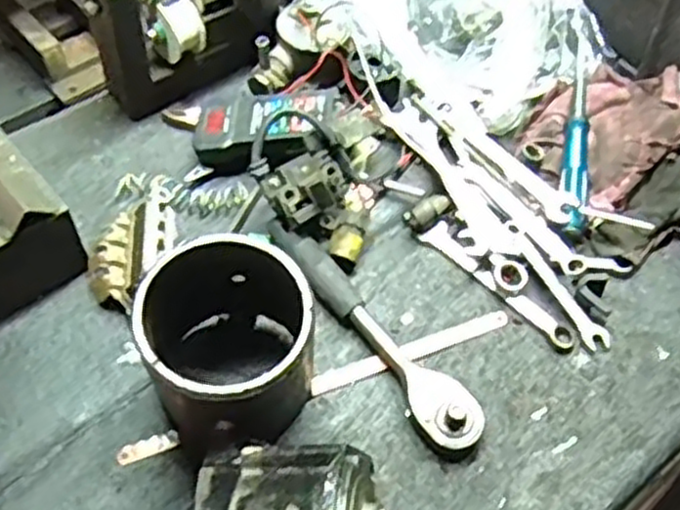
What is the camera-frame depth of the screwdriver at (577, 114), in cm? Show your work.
Edge pixels: (579, 20), (577, 233)
Physical size across the view ≈ 18.5 cm
Size in the image = √((579 - 577)² + (233 - 20)²) = 213 px
Focal length ≈ 780 px
Distance = focal length × physical size / size in the image = 780 × 18.5 / 213 = 67.7 cm
